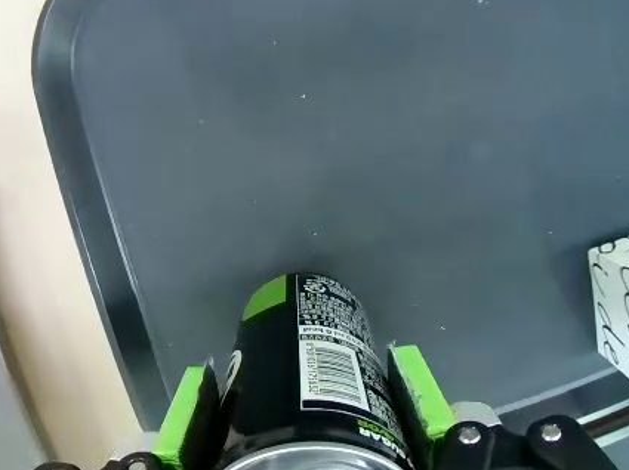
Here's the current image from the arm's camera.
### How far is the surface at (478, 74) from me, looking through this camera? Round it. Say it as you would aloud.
twenty-one centimetres

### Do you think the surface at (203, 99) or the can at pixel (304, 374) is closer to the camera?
the can at pixel (304, 374)

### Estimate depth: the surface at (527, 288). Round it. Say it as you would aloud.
twenty-three centimetres

